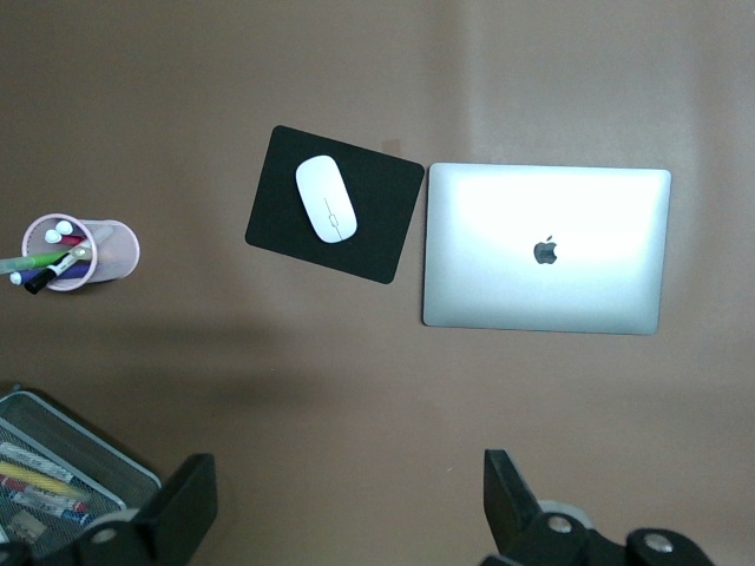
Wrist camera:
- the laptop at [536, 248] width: 20.9 cm
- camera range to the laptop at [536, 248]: 58.6 cm
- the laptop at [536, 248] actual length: 30.3 cm
